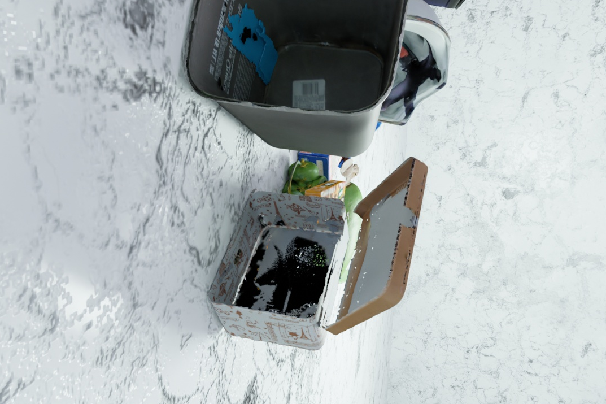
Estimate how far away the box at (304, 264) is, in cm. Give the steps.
Endpoints: (216, 270), (409, 270)
Physical size ≈ 22.2 cm
Apparent size = 409 - 216 = 193 px
Focal length ≈ 520 px
Distance from the camera = focal length * physical size / apparent size = 520 * 22.2 / 193 = 59.8 cm
